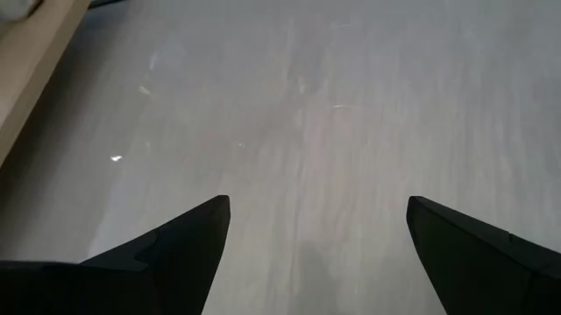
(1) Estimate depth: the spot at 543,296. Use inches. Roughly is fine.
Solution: The camera is 2 inches from the spot at 543,296.
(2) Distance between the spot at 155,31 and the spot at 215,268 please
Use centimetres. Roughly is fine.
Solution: Straight line: 27 centimetres.
